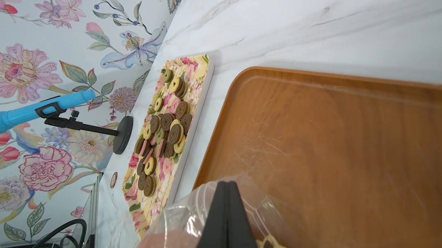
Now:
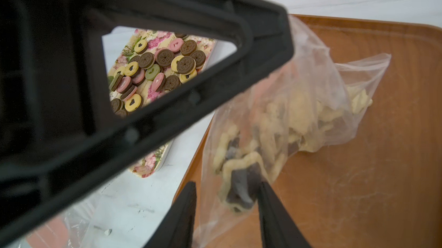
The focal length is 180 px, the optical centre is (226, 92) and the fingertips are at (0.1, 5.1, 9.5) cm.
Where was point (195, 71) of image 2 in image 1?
[183, 139]
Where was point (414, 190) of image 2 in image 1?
out of view
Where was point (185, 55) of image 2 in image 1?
[178, 119]
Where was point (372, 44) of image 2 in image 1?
[369, 115]
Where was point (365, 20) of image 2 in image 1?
[356, 78]
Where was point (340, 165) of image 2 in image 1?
out of view
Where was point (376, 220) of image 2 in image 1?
out of view
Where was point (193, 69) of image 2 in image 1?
[181, 137]
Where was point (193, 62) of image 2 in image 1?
[180, 131]
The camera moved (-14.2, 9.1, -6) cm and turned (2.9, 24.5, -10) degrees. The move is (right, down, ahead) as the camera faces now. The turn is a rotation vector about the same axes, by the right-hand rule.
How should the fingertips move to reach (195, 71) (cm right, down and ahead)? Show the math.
Same point in image 1: (183, 139)
Lens distortion: small
Corrected for the turn = (183, 139) rotated by (-2.9, -24.5, 10) degrees = (73, 144)
Shift in x = 73 − 195 = -122 px
Pixels from centre = 73 − 226 = -153 px
Depth = (focal length × move right − pixels from centre × move ahead) / shift = (180 × (-14.2) − (-153) × (-6)) / (-122) = (-2556 − 918) / (-122) = -3474 / (-122) = 28.5 cm
Right of the camera ≈ -5.0 cm
Down from the camera ≈ -3.1 cm
From the fingertips = (right, down, depth) − fingertips = (-5.0, -3.1, 28.5) − (0.1, 5.1, 9.5) = (-5.1, -8.2, 19.0) cm
Between the fingers? no
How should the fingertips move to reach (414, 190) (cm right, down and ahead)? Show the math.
Same point in image 1: out of view, so can't triangulate
Estimated depth ≈ 15.2 cm
Right of the camera ≈ 15.9 cm
Down from the camera ≈ 7.7 cm
From the fingertips = (right, down, depth) − fingertips = (15.9, 7.7, 15.2) − (0.1, 5.1, 9.5) = (15.8, 2.6, 5.7) cm
Between the fingers? no
